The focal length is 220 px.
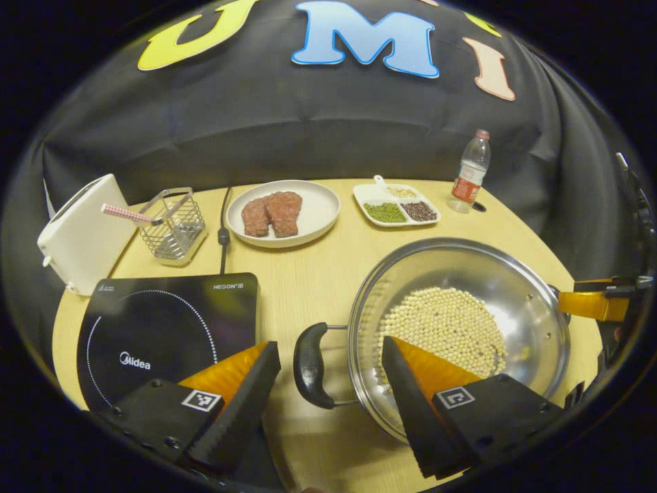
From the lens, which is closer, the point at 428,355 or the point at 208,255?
the point at 428,355

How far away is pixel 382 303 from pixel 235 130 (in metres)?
0.482

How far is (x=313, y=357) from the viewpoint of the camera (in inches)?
5.50

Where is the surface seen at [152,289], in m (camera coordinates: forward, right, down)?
(0.205, -0.223, 0.061)

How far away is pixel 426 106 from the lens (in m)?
0.383

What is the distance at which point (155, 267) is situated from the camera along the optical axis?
0.293m

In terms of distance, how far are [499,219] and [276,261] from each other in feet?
1.797

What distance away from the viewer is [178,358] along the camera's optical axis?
5.71 inches

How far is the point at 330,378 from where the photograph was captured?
0.190 metres

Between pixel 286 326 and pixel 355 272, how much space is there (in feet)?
0.423

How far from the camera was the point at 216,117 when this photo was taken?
1.165 feet

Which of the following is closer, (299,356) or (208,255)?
(299,356)

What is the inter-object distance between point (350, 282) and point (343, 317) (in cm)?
6.0

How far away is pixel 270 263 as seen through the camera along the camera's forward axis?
12.43 inches

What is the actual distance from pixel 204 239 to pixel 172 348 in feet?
0.829

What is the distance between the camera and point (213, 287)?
0.716ft

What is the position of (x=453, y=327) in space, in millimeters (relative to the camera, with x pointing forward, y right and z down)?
(226, 159, 116)

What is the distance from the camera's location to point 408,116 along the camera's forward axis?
1.327 ft

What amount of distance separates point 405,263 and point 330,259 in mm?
128

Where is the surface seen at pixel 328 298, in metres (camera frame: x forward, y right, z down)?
(0.272, 0.000, 0.075)

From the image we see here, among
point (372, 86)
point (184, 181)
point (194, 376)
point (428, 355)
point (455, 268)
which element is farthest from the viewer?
point (184, 181)

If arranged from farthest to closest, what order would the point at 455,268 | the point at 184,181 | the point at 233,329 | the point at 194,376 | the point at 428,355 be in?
the point at 184,181, the point at 455,268, the point at 233,329, the point at 428,355, the point at 194,376

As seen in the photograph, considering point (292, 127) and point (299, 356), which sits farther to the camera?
point (292, 127)
